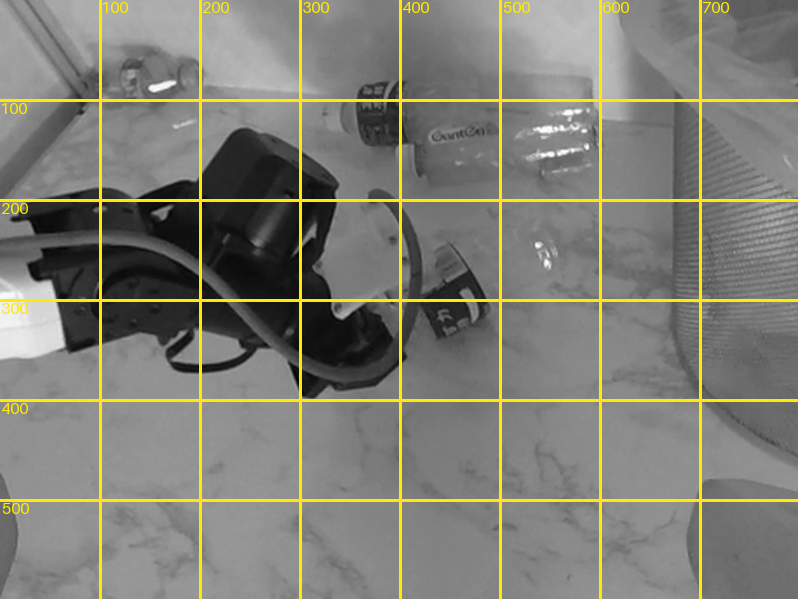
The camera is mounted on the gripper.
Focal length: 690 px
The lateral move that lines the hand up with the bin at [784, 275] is 19.9 centimetres right.
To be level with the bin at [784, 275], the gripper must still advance 21.3 centimetres.
